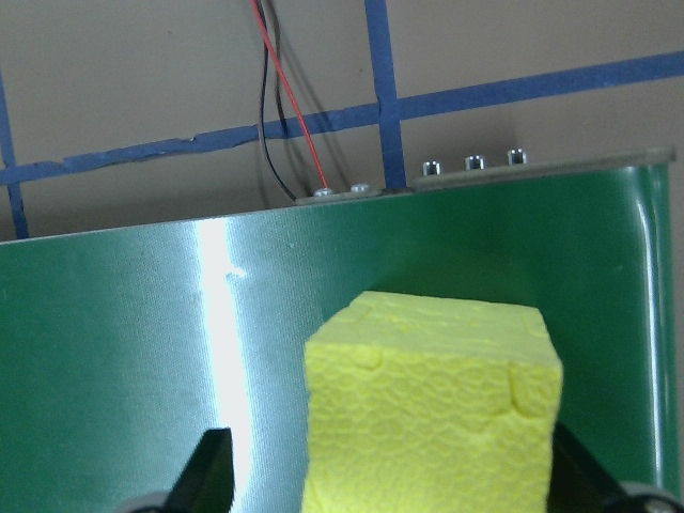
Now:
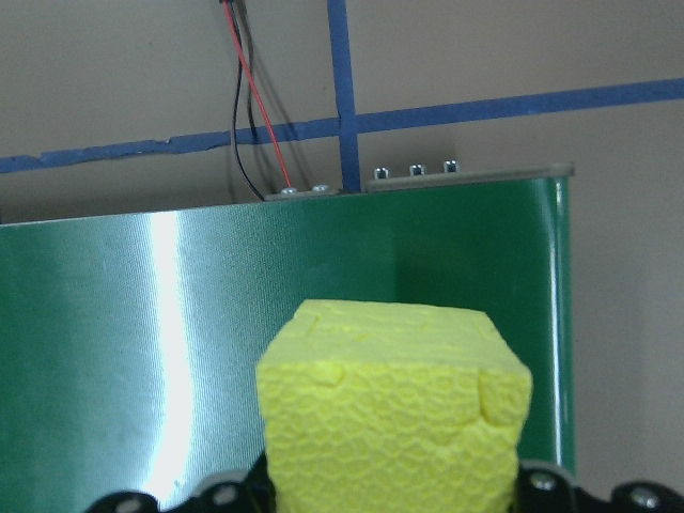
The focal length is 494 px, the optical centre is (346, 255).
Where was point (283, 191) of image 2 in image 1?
[318, 194]
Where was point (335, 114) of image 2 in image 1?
[373, 99]
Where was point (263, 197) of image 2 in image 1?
[296, 199]
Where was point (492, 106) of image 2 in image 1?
[559, 79]
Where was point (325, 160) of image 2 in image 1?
[364, 152]
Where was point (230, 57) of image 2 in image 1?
[255, 41]
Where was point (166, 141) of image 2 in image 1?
[190, 139]
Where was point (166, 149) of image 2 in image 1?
[190, 147]
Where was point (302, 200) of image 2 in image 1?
[340, 203]
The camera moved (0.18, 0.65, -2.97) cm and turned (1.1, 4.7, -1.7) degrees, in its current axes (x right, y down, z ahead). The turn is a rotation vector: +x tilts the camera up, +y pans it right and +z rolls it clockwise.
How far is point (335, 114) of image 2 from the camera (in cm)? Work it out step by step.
Match in image 1: (373, 99)
Lens distortion: small
With the camera's turn undone = (373, 99) rotated by (-1.1, -4.7, 1.7) degrees = (337, 110)
Parallax in y = 110 − 114 = -4 px, too small to triangulate
Depth ≈ 26.5 cm
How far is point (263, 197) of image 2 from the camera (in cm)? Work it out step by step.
Match in image 1: (296, 199)
Lens distortion: small
With the camera's turn undone = (296, 199) rotated by (-1.1, -4.7, 1.7) degrees = (256, 206)
Parallax in y = 206 − 197 = 9 px, too small to triangulate
Depth ≈ 27.9 cm
